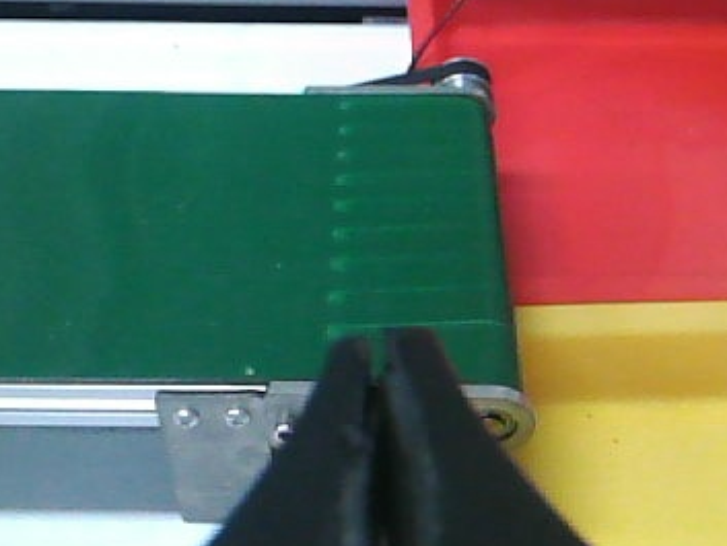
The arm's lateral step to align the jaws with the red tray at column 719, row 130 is 16.8cm right.
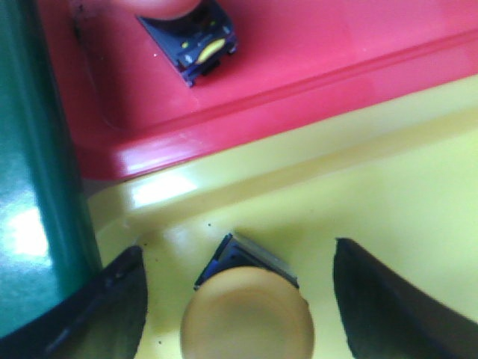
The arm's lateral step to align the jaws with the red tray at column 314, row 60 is 3.6cm right.
